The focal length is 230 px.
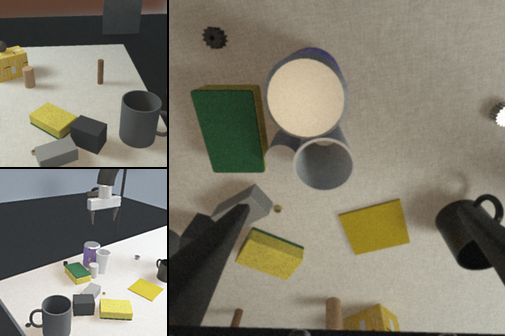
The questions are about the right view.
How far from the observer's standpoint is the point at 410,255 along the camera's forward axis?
1.535ft

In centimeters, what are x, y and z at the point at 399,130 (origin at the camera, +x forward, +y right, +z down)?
(33.1, 8.8, -5.4)

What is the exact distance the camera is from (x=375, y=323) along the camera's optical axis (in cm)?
52.3

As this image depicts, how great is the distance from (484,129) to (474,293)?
41.5 centimetres

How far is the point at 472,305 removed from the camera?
567 mm

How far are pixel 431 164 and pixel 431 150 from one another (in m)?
0.03

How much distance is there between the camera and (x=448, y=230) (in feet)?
1.24

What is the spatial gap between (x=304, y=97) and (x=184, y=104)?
0.21 metres

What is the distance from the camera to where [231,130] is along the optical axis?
0.28 metres

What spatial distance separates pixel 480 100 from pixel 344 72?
18.7 centimetres

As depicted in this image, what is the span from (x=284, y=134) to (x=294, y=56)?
133mm

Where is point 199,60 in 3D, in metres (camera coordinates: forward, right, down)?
(0.271, -0.169, -0.132)

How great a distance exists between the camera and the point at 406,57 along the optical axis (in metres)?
0.28

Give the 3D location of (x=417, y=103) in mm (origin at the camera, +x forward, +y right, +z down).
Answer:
(312, 108, -87)

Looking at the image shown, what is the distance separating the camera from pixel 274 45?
0.27 meters

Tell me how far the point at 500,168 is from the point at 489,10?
0.738 feet

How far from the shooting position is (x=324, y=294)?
0.53 meters

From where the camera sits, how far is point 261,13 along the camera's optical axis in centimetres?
25.1
